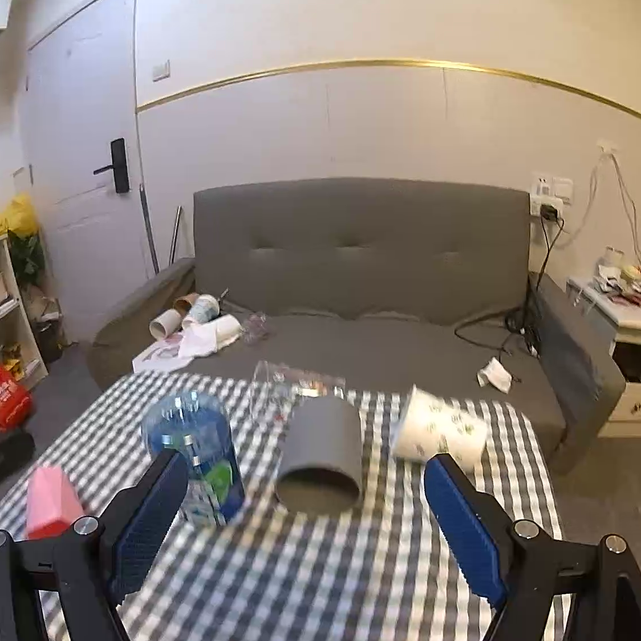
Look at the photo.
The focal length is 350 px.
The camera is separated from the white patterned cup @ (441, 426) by 29.7 cm.
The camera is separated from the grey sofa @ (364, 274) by 108.0 cm.
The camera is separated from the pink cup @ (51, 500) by 22.5 cm.
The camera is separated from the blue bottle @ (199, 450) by 24.0 cm.
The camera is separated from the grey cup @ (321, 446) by 27.5 cm.
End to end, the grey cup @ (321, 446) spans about 11.0 cm.
